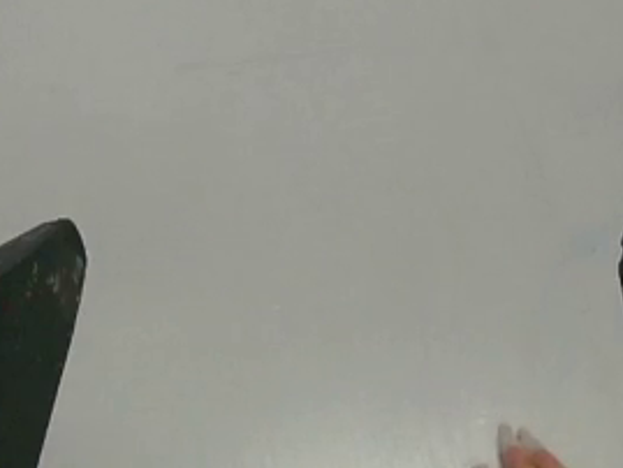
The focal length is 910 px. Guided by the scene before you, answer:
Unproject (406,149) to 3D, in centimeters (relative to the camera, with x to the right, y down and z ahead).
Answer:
(5.4, -4.8, 50.7)

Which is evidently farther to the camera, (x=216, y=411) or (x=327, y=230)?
(x=327, y=230)

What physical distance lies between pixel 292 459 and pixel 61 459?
0.105 m

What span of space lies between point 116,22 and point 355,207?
16.5cm

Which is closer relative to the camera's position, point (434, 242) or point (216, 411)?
point (216, 411)

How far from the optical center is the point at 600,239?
0.515m

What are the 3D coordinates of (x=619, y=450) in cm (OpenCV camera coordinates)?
(16.1, 11.2, 47.9)

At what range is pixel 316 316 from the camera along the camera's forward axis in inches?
18.42

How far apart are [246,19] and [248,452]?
9.22 inches

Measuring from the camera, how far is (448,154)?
511 mm

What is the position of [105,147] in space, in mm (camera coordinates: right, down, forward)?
(-106, -45, 472)

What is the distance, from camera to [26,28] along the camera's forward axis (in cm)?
48.2

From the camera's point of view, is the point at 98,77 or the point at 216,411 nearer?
the point at 216,411

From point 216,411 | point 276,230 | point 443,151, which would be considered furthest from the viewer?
point 443,151

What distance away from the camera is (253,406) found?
449 mm

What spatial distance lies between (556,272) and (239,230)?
0.581 ft

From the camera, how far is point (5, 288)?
122mm

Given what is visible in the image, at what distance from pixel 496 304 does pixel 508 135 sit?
0.101 m

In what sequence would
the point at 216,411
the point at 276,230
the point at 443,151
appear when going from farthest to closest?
the point at 443,151
the point at 276,230
the point at 216,411

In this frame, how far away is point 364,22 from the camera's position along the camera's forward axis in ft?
1.725

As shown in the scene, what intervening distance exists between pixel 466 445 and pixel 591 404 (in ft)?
0.245

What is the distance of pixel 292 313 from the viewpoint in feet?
1.529

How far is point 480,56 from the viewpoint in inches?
21.06
